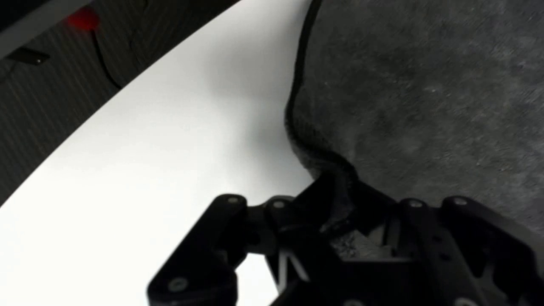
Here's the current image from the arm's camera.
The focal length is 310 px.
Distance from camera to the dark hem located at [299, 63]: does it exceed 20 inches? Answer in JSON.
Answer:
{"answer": false}
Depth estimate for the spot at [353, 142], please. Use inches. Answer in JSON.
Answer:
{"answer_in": 8.7}
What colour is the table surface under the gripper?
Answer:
The table surface is white.
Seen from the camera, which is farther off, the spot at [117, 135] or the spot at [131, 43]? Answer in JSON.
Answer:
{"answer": "spot at [131, 43]"}
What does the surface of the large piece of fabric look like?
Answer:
It looks mottled and slightly fuzzy, with small pale specks scattered over it.
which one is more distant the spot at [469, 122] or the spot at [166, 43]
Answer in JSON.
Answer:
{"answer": "spot at [166, 43]"}
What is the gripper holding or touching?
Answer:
The edge of a piece of fabric
